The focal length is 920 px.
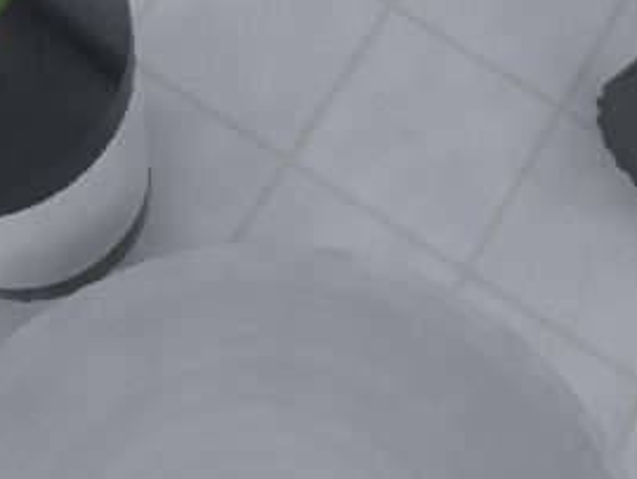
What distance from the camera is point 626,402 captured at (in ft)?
0.707

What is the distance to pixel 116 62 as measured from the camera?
13.4 centimetres

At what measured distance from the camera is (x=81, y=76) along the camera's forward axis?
0.421 ft

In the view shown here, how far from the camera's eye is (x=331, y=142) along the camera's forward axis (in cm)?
22.1

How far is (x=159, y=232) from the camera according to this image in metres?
0.210
